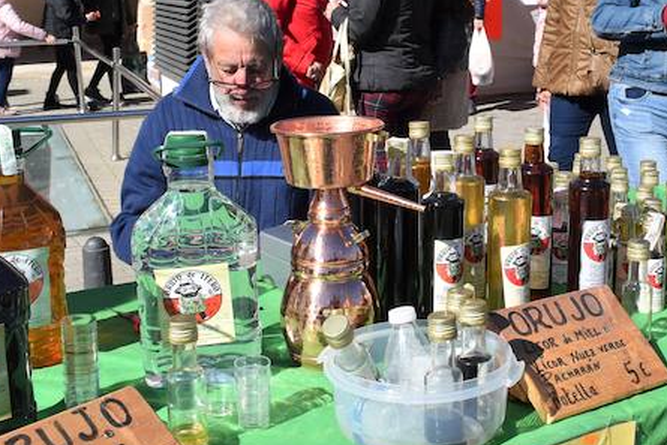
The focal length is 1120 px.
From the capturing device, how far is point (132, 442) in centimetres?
156

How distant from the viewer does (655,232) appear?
7.50ft

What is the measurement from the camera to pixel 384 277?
209 centimetres

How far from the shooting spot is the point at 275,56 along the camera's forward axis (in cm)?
277

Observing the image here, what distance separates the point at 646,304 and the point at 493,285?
315 mm

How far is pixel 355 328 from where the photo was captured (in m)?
1.95

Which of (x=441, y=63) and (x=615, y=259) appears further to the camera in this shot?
(x=441, y=63)

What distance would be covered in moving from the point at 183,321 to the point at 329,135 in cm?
39

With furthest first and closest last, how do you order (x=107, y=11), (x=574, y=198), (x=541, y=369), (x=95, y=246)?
(x=107, y=11) > (x=95, y=246) > (x=574, y=198) > (x=541, y=369)

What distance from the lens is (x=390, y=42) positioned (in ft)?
16.7

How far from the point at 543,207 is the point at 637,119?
1.69 meters

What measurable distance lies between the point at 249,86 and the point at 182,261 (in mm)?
914

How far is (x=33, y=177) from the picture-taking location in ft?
22.5

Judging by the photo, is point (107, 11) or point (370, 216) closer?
point (370, 216)

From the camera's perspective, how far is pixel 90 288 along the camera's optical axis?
105 inches

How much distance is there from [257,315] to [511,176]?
1.85 feet

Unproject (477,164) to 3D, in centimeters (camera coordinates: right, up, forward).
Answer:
(31, 12, 237)

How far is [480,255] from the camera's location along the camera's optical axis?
6.92 ft

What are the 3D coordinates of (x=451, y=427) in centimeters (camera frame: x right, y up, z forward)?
(18, -30, 168)

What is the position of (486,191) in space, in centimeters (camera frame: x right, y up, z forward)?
(29, 6, 215)

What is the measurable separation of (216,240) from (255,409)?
12.8 inches

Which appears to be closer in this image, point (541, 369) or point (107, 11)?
point (541, 369)

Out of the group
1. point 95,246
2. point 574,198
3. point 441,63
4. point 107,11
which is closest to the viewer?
point 574,198
